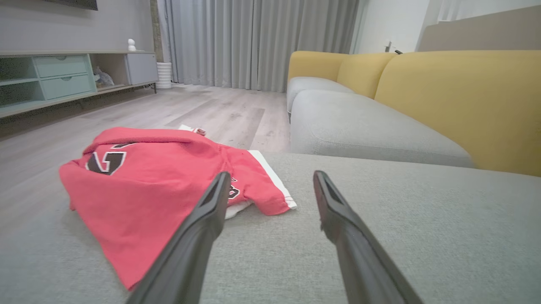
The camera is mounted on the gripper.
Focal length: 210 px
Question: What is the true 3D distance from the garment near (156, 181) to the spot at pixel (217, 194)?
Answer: Approximately 16.8 centimetres.

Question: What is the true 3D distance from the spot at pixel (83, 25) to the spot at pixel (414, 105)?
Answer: Approximately 290.2 centimetres.

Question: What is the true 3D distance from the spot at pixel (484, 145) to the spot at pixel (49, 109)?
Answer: Approximately 292.3 centimetres.

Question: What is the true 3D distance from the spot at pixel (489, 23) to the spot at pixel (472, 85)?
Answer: Approximately 62.8 centimetres.

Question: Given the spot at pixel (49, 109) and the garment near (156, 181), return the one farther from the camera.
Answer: The spot at pixel (49, 109).

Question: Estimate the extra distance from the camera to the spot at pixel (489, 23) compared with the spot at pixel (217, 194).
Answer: Approximately 90.1 centimetres.

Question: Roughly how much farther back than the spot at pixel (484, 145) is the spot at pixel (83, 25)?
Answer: Approximately 124.0 centimetres.

